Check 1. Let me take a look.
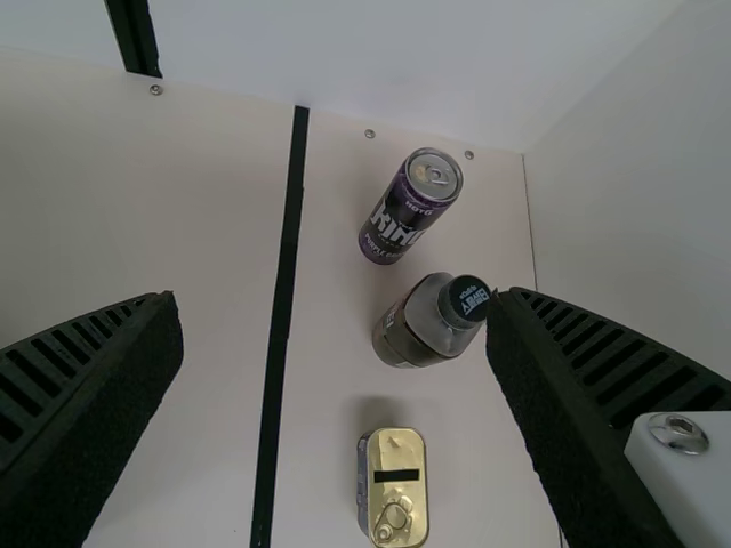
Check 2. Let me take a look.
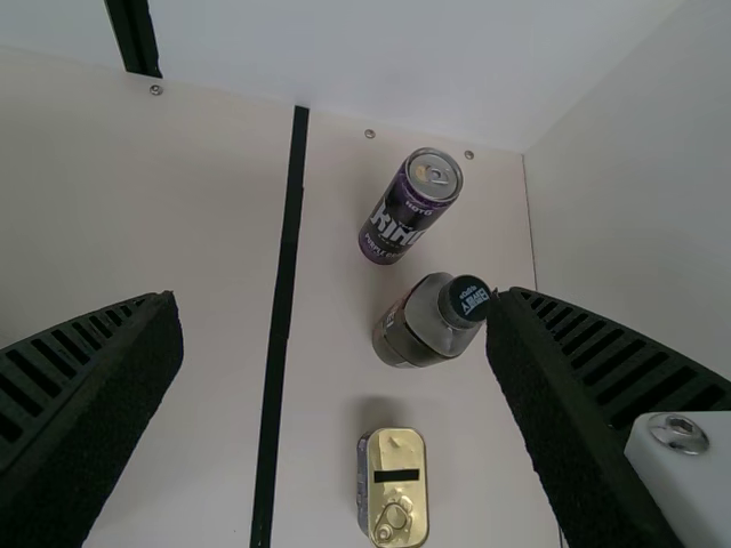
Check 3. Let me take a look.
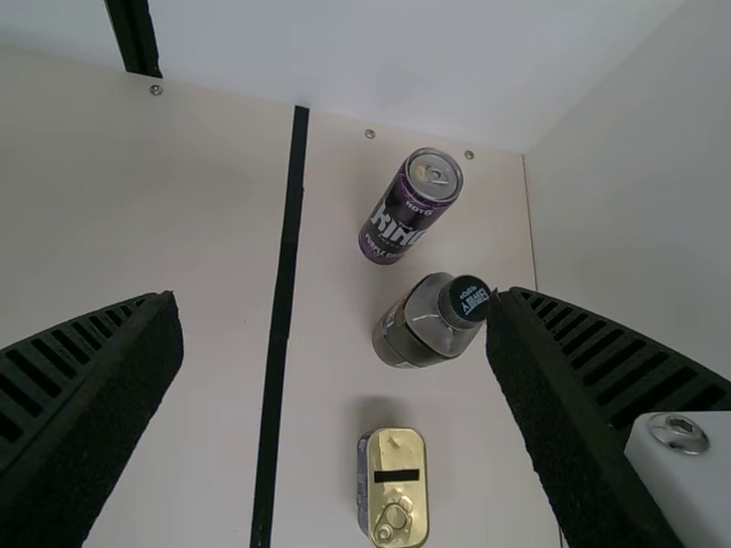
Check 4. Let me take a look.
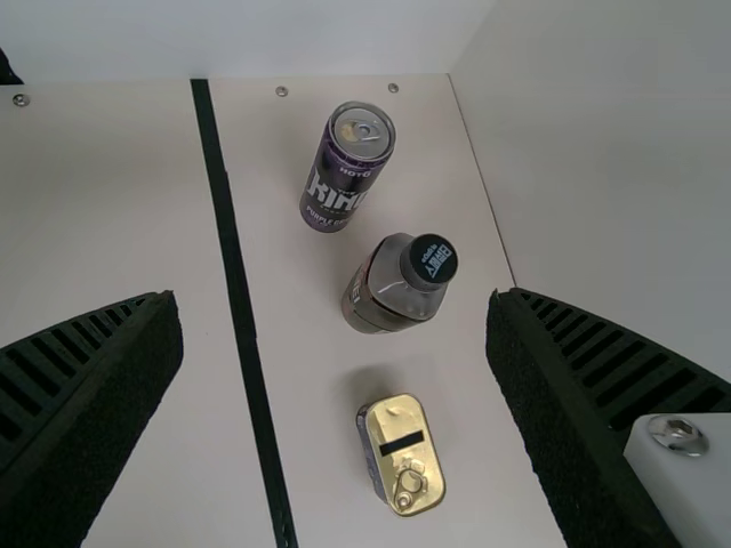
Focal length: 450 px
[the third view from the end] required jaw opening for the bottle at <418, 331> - 6.6cm
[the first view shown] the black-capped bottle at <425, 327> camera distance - 36.9cm
